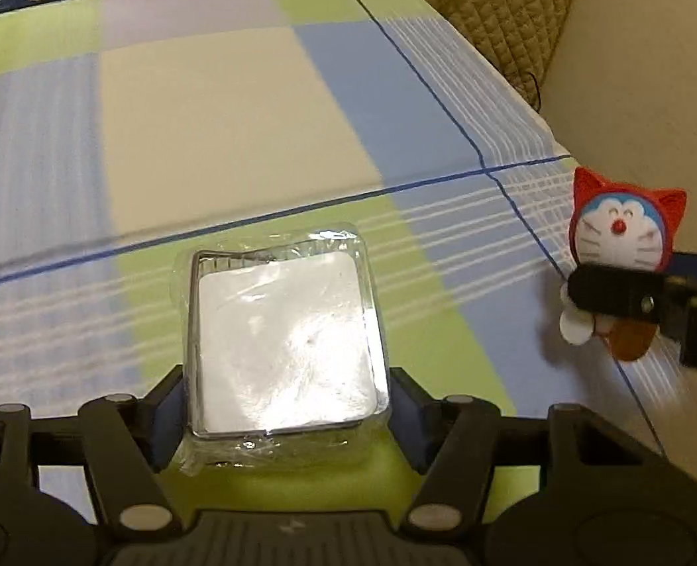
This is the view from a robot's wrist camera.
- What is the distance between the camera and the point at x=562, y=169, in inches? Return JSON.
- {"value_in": 12.5}
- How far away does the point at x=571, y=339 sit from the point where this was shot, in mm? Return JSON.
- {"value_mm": 197}
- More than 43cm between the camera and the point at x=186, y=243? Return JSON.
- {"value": false}
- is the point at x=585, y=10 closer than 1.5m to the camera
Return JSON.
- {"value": true}
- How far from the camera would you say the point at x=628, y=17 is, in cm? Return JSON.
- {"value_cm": 63.2}
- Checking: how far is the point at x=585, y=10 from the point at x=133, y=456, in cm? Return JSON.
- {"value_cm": 92.5}
